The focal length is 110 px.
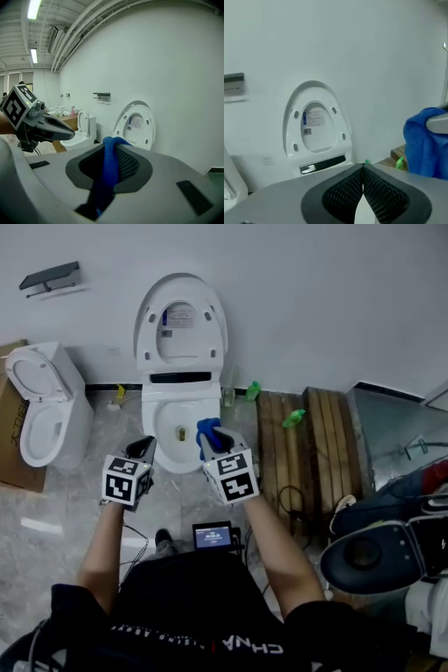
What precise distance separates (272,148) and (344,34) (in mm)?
1008

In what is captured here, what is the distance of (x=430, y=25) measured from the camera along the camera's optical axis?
86.7cm

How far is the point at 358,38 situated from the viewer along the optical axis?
740 millimetres

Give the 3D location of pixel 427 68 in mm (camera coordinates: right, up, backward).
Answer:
(1200, 611, -1031)

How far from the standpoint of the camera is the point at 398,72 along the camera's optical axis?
92.1cm

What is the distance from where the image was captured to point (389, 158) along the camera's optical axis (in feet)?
3.892

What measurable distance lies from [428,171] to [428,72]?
1572 mm

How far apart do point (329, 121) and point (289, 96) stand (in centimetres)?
29.5

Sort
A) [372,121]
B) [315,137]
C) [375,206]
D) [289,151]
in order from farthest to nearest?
[372,121] → [315,137] → [289,151] → [375,206]

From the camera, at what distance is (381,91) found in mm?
922

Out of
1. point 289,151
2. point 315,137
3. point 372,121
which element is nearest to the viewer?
point 289,151

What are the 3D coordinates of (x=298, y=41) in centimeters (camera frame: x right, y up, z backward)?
(-26.8, 46.0, -64.2)

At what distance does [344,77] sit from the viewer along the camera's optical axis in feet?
2.613

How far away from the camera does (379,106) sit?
95.8 centimetres

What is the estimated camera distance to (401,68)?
3.016 feet

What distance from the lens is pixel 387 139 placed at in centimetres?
110.8

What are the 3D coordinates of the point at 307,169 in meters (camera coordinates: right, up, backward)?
(-0.186, -0.349, -0.628)

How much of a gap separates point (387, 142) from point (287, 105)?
1.084m

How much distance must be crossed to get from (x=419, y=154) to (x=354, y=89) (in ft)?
2.455

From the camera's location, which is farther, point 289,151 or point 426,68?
point 426,68

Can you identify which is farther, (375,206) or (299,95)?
(299,95)

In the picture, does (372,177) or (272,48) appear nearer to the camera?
(372,177)

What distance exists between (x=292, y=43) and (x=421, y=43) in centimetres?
139.8
